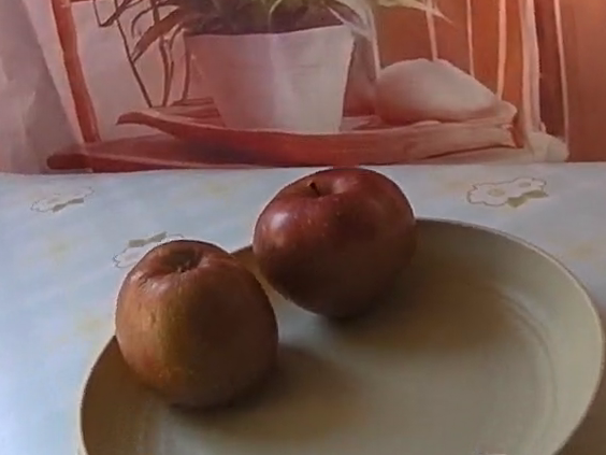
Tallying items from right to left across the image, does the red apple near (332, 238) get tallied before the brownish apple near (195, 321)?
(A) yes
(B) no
(A) yes
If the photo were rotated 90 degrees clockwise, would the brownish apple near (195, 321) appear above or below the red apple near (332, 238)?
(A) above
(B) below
(A) above
